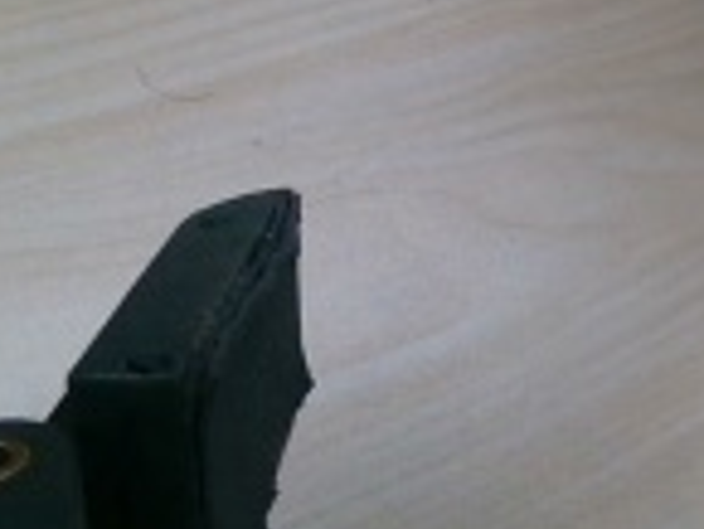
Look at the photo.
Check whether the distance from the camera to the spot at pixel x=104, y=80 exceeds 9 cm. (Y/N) Y
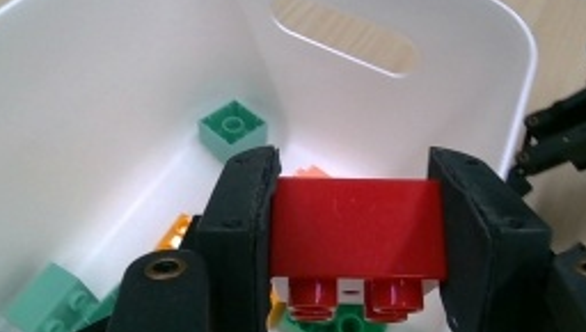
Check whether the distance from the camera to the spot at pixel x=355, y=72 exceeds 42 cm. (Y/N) N
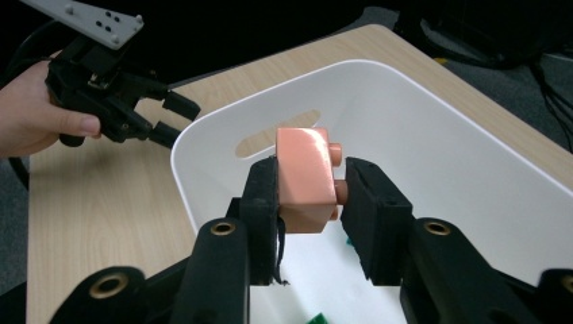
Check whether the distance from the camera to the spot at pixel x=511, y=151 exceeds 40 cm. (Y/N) N
